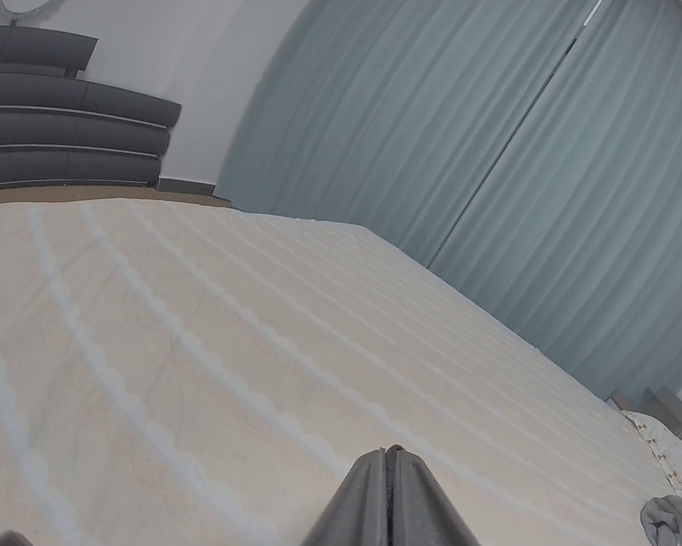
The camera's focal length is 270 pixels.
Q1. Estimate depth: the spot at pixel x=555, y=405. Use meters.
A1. Depth: 0.466 meters.

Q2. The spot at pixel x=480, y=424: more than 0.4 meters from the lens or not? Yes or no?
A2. no

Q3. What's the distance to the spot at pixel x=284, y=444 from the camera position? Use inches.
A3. 7.0 inches from the camera.

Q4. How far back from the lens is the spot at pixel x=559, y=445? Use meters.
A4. That's 0.316 meters.

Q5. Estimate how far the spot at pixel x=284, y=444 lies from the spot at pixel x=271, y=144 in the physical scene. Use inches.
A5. Around 76.6 inches.

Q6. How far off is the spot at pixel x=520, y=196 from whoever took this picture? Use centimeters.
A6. The depth is 113.1 centimeters.

